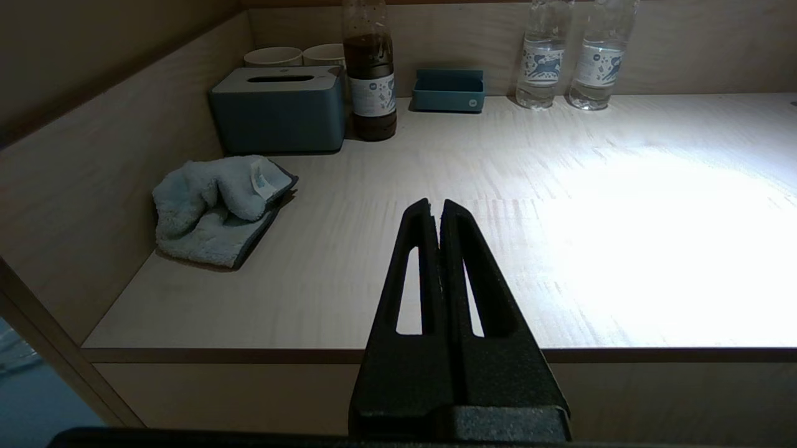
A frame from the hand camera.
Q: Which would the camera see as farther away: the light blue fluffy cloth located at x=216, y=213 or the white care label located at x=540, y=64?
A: the white care label
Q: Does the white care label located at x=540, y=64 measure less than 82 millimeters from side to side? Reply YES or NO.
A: YES
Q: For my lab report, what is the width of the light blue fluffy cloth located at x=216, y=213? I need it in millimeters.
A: 114 millimeters
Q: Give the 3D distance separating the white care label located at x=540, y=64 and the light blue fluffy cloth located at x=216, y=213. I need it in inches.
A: 20.1 inches
